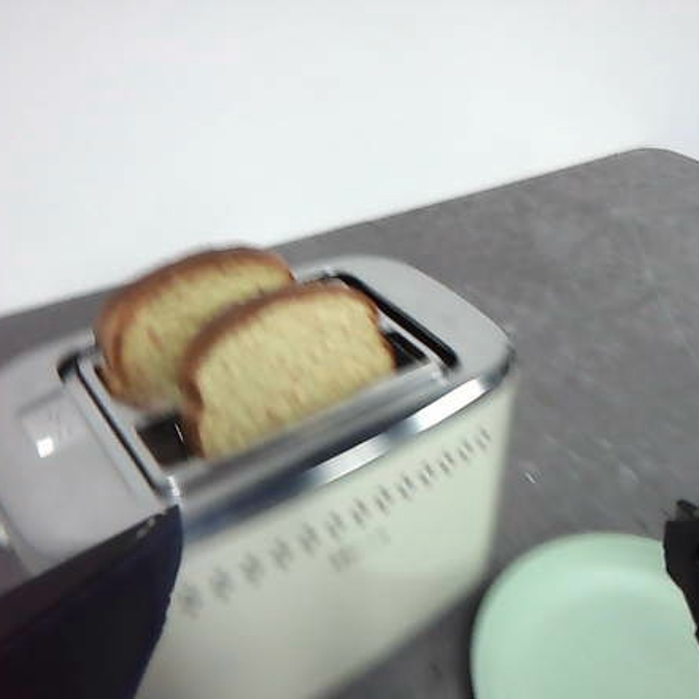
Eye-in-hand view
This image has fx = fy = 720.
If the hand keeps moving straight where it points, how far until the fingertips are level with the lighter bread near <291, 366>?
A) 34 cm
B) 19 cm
B

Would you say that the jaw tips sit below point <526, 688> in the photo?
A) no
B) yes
A

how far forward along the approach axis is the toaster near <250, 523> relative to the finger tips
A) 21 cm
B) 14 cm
B

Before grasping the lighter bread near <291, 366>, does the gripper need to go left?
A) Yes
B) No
A

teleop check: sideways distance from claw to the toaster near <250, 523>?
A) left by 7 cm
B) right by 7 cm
A

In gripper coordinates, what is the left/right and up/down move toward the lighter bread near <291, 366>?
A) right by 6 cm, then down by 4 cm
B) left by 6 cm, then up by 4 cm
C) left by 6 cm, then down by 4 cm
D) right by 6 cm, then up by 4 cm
C

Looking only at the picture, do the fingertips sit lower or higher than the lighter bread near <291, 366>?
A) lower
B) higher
A

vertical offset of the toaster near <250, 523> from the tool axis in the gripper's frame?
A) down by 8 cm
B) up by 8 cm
A

